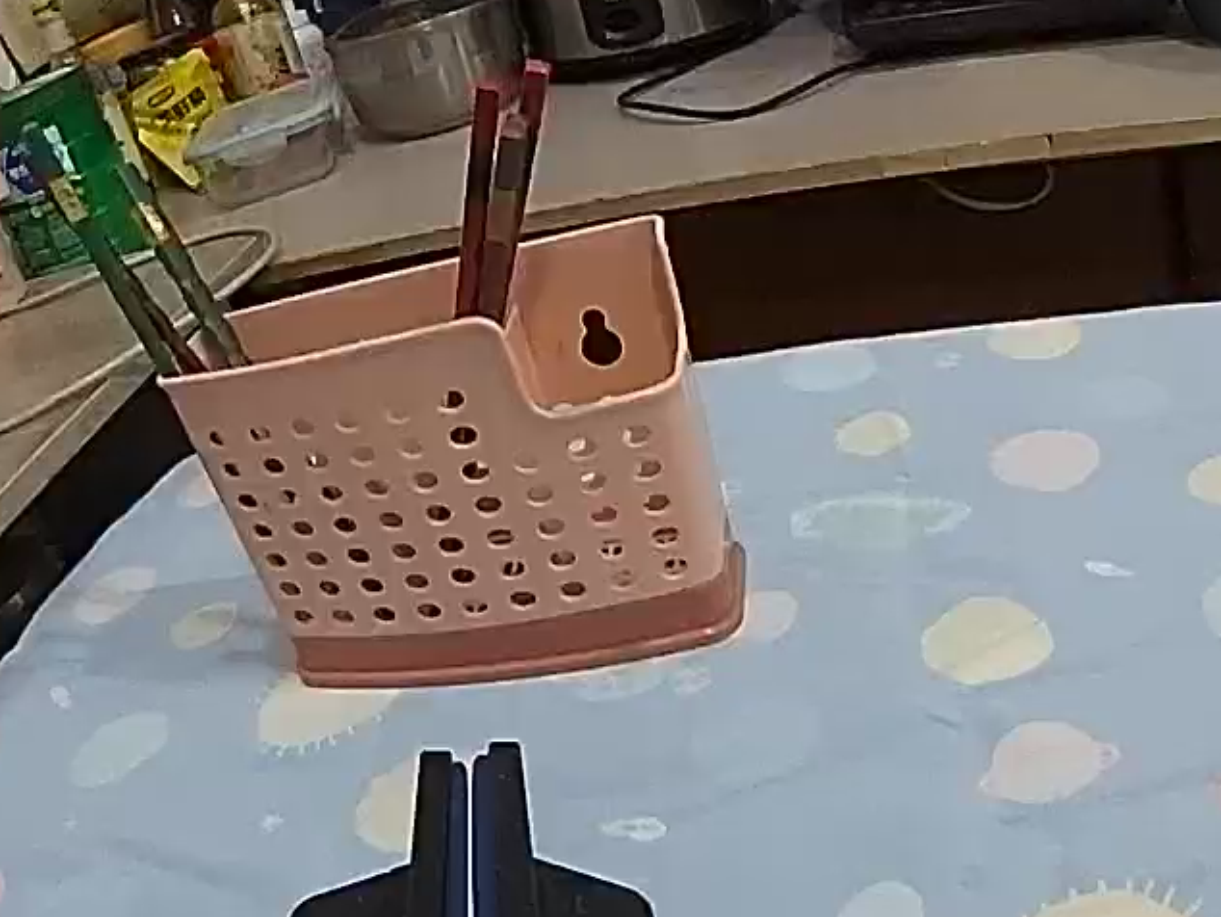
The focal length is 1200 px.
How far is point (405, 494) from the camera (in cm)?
42.4
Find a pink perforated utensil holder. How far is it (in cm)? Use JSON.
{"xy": [447, 499], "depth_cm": 42.2}
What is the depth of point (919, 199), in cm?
81.4
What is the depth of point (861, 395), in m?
0.55
